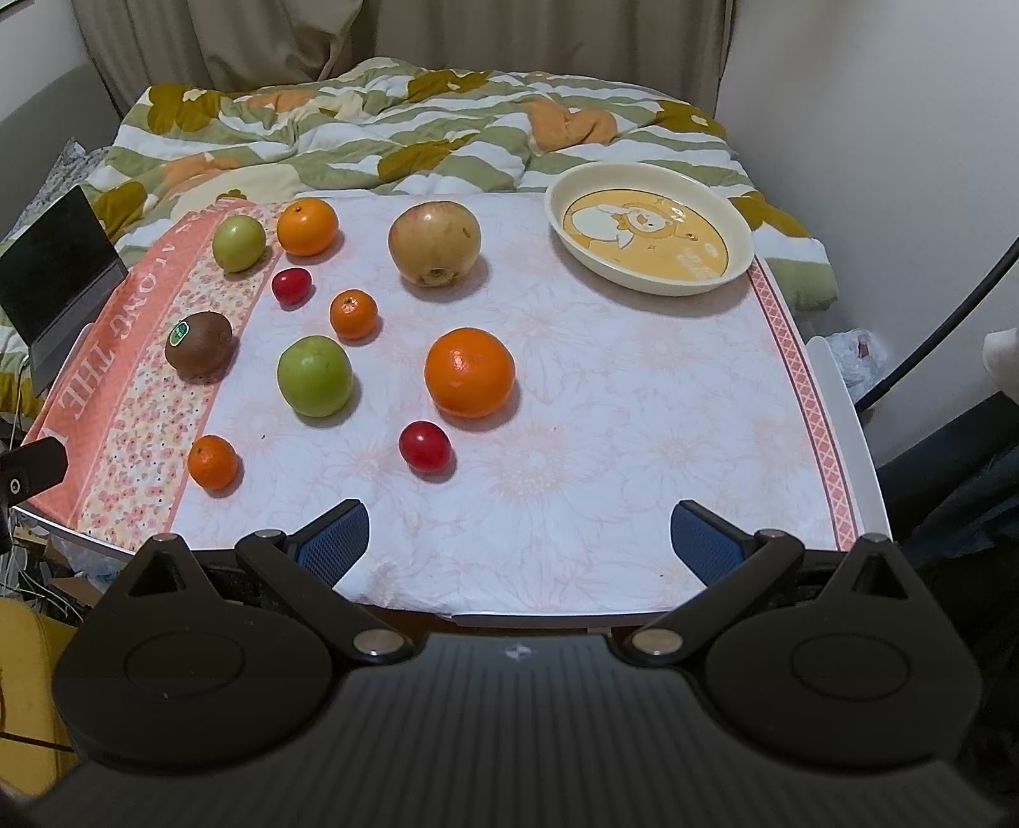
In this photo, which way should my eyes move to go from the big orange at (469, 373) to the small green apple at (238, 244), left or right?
left
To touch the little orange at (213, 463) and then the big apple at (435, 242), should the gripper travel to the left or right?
right
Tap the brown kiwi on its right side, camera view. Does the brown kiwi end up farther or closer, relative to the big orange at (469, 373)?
farther
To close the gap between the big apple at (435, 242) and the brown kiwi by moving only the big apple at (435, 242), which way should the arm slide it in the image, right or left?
left
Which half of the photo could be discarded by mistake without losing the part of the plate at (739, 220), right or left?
left
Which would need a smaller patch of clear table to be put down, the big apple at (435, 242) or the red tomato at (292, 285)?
the red tomato
